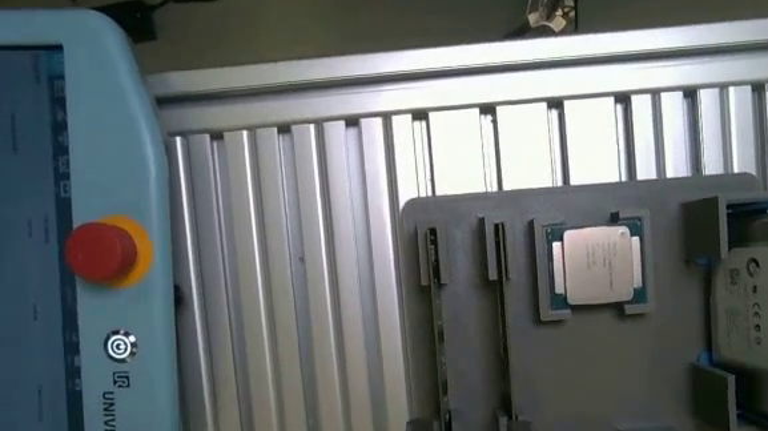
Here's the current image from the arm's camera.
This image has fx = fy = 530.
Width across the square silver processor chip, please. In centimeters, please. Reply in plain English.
From the image, the width of the square silver processor chip is estimated at 4.2 centimeters.
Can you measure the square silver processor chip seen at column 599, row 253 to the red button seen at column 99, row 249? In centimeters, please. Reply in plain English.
From the square silver processor chip seen at column 599, row 253 to the red button seen at column 99, row 249 it is 25.8 centimeters.
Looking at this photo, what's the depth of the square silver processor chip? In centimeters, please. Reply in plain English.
The distance from the camera to the square silver processor chip comes out to 28.9 centimeters.
